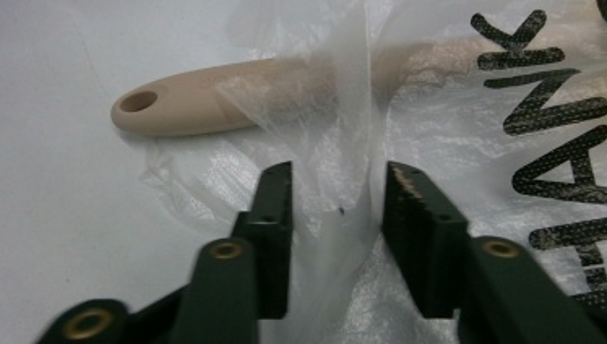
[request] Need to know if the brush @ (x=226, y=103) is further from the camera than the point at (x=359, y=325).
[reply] yes
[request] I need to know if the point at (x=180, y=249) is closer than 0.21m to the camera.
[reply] yes
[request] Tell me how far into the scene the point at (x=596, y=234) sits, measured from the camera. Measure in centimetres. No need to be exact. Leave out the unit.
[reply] 9
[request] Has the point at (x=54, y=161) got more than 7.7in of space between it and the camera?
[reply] no
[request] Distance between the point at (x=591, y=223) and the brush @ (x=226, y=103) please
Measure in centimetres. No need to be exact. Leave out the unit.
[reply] 11
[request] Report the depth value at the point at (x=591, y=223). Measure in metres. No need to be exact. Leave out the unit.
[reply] 0.09
